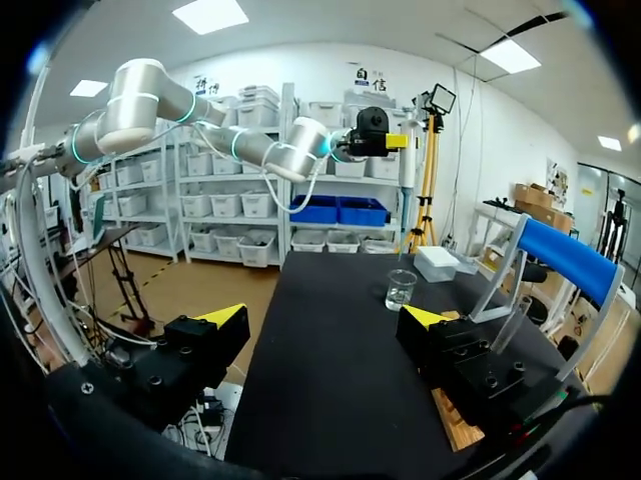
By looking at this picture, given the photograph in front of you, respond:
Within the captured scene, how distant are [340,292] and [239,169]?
1778 mm

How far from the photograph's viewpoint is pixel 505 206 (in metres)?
1.719

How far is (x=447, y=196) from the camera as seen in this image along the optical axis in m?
2.331

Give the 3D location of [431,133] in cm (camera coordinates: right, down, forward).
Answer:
(88.9, -84.0, 146.4)

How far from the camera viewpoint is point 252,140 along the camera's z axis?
1.705ft

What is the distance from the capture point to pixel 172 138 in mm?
1729

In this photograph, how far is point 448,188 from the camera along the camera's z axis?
2296 millimetres

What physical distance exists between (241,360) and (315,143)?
1.226 metres

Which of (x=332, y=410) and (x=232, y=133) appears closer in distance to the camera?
(x=332, y=410)

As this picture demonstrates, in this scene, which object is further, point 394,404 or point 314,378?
point 314,378

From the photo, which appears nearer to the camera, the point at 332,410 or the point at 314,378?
the point at 332,410

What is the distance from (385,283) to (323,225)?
1.334 m

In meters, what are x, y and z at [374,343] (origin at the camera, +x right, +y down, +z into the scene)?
(0.095, 0.211, 0.360)

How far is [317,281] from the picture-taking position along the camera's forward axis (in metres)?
0.571

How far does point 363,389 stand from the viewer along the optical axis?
10.27 inches

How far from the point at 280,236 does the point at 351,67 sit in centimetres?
205.2

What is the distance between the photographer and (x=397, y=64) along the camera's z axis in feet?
5.925

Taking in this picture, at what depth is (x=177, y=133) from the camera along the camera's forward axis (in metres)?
1.602

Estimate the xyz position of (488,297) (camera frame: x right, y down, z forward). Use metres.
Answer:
(0.367, 0.143, 0.354)

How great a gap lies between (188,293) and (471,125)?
375.4cm

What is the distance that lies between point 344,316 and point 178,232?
2.518 meters

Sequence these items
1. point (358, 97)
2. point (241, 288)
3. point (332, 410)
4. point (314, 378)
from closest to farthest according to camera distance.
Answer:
point (332, 410) → point (314, 378) → point (241, 288) → point (358, 97)

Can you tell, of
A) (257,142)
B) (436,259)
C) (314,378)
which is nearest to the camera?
(314,378)
